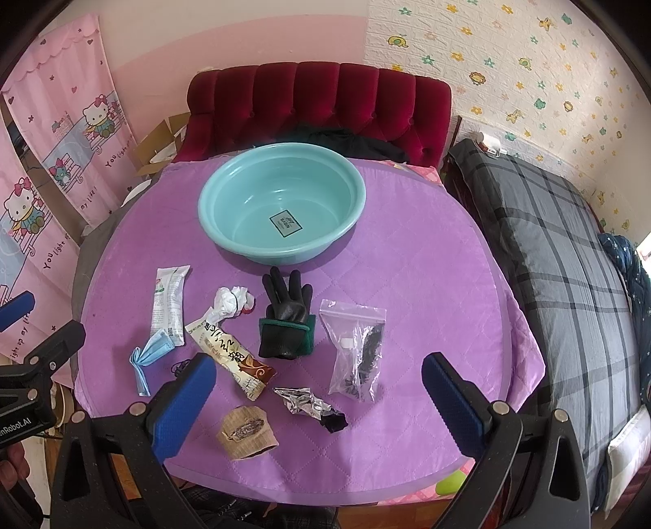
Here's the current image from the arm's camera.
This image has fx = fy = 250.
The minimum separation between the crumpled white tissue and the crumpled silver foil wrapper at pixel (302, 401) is 12 cm.
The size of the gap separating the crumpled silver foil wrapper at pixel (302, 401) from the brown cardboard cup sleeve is 3 cm.
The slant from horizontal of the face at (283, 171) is 62 deg.
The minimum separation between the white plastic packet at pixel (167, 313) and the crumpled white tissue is 5 cm.
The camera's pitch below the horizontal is 59 deg.
